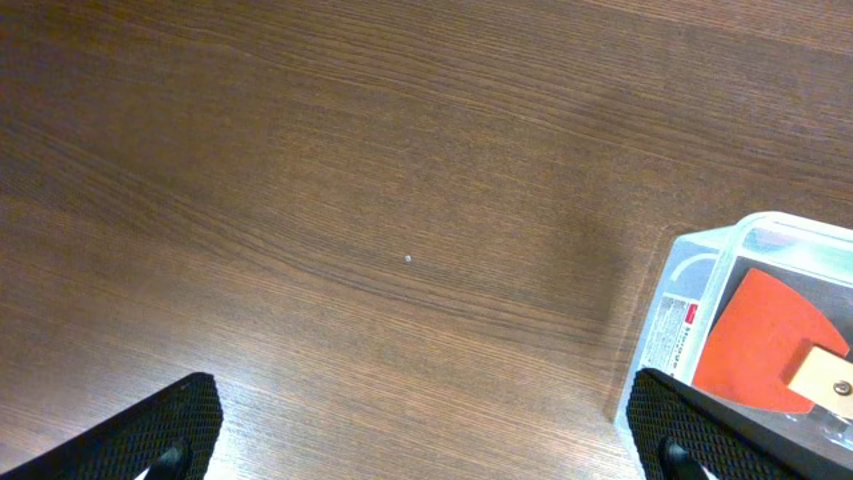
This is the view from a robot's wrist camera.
* **the pale wooden handle at (821, 380) lateral offset from the fingertips:** 10.4 inches to the right.
* **the pale wooden handle at (821, 380) along-axis distance ahead of gripper:** 5.8 inches.
